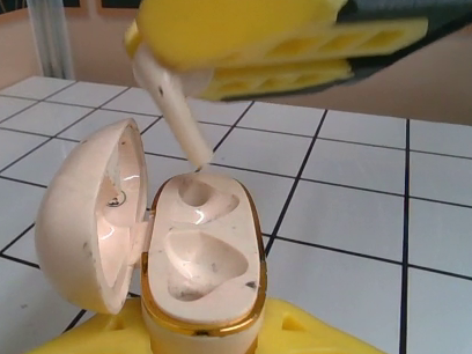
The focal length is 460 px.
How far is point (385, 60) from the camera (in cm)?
13.7
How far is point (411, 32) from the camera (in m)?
0.10
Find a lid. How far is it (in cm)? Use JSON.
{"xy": [89, 229], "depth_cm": 6.8}
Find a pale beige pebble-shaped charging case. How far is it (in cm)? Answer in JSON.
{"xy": [197, 244], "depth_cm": 8.9}
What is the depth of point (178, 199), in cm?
10.2
